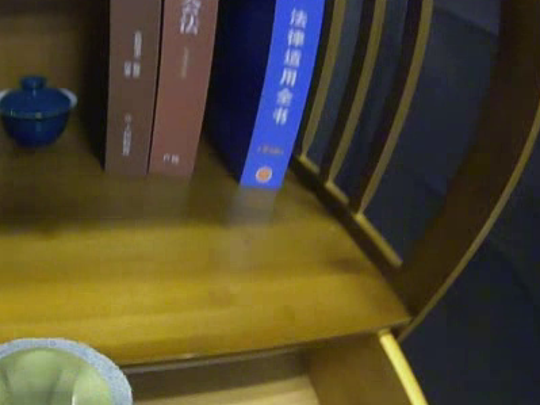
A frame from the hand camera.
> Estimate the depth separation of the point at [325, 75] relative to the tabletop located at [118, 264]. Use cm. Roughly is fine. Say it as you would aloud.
Twelve centimetres
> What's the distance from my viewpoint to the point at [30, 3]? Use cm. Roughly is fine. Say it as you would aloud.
Thirty-six centimetres
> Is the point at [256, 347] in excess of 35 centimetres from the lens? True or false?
False
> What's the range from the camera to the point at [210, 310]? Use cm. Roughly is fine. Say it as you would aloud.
Twenty-six centimetres
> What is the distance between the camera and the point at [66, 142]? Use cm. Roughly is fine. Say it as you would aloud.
Thirty-eight centimetres
